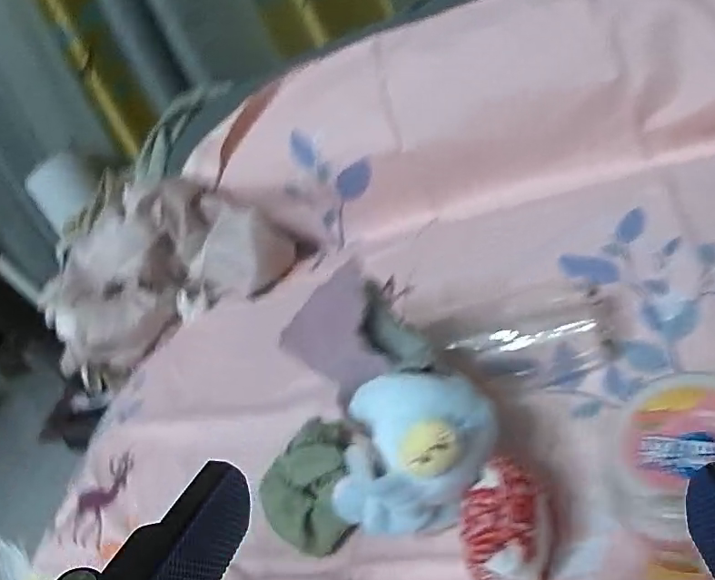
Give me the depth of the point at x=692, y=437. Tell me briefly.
The point at x=692, y=437 is at a depth of 6.5 inches.
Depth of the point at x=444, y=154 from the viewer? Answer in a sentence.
Measured from the camera, the point at x=444, y=154 is 23.0 inches away.
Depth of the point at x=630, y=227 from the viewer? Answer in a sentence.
The distance between the camera and the point at x=630, y=227 comes out to 16.8 inches.
